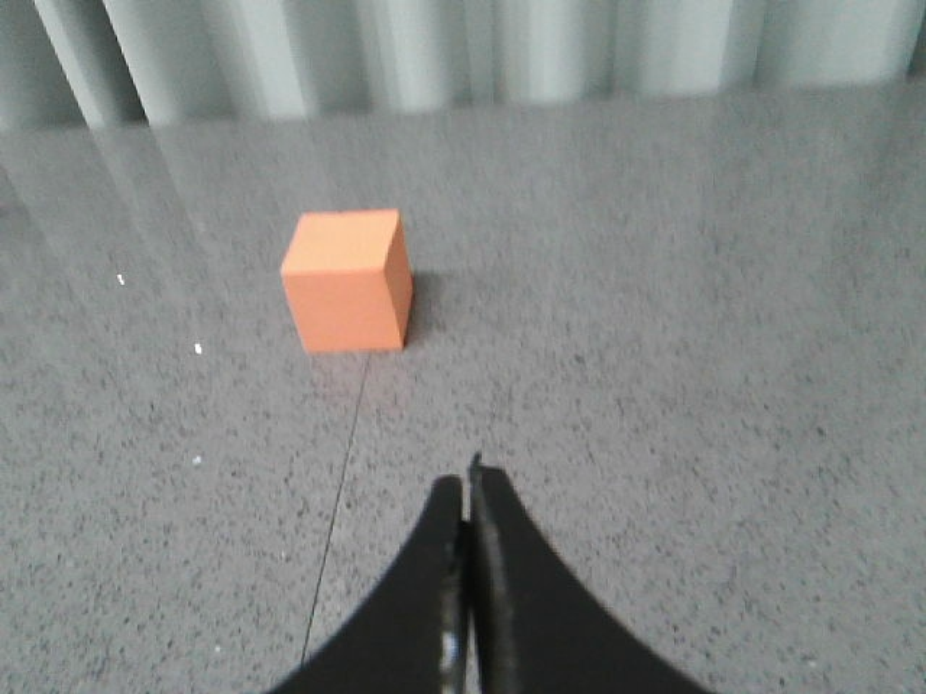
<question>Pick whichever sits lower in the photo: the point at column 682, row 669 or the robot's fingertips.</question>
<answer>The point at column 682, row 669 is lower in the photo.</answer>
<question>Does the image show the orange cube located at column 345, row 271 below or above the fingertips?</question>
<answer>The orange cube located at column 345, row 271 appears above the fingertips in the image.</answer>
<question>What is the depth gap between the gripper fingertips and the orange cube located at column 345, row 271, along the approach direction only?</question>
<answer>About 277 millimetres, forward only.</answer>
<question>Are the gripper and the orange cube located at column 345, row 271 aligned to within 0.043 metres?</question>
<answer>no</answer>
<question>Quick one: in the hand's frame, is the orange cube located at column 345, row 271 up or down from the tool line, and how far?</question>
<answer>It's 35 millimetres down.</answer>
